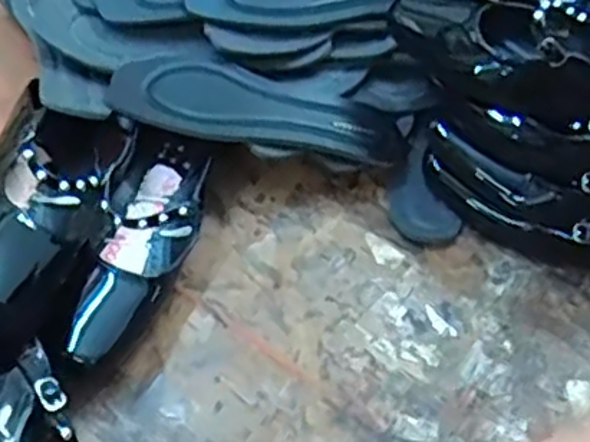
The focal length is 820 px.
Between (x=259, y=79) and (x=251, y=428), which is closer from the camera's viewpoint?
(x=251, y=428)

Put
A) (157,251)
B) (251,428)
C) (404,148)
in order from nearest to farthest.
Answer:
1. (251,428)
2. (157,251)
3. (404,148)

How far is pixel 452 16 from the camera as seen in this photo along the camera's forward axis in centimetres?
58.8

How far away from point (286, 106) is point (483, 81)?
145 millimetres

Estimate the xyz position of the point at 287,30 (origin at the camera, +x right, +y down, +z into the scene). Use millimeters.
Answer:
(-6, -149, 638)

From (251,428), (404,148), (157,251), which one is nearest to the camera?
(251,428)

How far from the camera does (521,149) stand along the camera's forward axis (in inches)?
22.25

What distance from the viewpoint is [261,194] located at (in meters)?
0.62

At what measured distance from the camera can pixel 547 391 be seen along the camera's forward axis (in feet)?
1.80

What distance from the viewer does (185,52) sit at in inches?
24.59

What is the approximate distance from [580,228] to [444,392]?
5.83 inches

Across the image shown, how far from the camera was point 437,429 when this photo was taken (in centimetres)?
52.4

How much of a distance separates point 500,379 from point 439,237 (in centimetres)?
11.2

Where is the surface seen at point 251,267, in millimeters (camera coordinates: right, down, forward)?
(-31, 33, 584)

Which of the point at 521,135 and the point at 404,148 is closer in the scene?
the point at 521,135

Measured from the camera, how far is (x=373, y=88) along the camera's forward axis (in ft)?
2.17

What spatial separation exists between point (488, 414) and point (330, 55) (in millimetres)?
301

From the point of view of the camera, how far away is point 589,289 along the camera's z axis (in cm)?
59.6

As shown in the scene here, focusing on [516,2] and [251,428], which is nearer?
[251,428]

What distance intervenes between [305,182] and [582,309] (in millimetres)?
222

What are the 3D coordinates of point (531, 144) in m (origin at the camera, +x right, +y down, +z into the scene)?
(0.161, -0.052, 0.558)

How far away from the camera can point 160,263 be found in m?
0.57

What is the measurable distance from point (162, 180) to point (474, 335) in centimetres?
25.3
